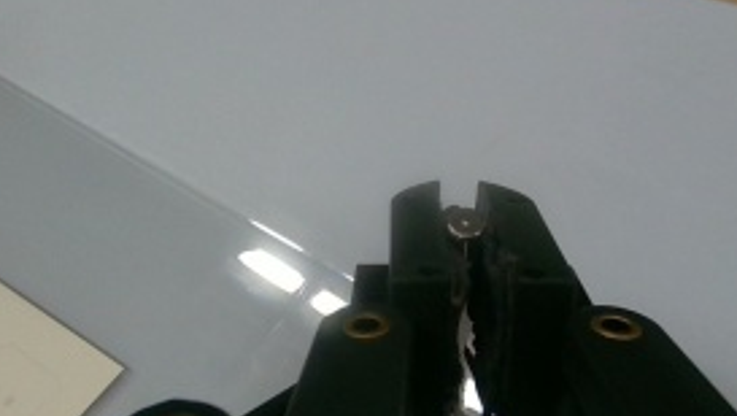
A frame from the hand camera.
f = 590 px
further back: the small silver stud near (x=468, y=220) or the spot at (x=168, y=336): spot at (x=168, y=336)
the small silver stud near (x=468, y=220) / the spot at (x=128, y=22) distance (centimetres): 23.2
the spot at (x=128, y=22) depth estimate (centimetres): 27.3
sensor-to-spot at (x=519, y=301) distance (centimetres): 7.5
